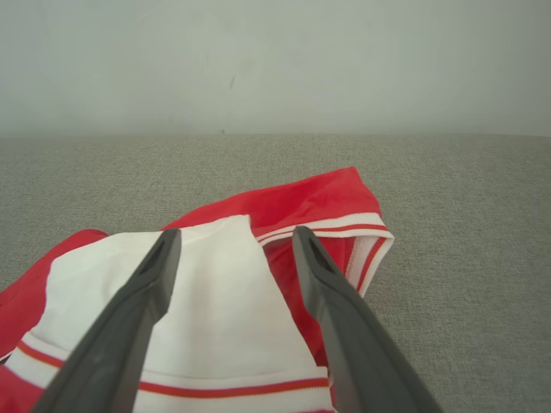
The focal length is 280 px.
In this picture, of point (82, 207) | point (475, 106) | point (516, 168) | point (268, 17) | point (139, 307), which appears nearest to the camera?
point (139, 307)

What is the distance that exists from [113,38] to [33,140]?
0.18 meters

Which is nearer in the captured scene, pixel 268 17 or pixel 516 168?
pixel 516 168

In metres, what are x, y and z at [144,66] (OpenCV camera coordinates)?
(-0.193, -0.209, 0.398)

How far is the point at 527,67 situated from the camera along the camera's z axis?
378 millimetres

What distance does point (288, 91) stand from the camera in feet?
1.38

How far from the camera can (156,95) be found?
0.43m

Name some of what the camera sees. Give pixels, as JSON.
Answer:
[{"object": "white cloth", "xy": [223, 298]}]

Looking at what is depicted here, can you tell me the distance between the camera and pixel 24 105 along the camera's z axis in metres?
0.45

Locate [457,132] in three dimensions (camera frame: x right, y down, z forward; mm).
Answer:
(278, -114, 454)

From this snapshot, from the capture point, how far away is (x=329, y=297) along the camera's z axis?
0.08 m

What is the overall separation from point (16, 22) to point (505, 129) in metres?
0.74

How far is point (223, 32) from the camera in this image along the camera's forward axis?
0.36 m

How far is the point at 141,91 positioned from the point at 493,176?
466 mm

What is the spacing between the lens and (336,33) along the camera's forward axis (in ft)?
1.19

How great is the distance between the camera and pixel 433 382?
158 millimetres

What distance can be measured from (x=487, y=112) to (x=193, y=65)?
430 mm

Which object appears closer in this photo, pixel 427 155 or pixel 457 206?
pixel 457 206
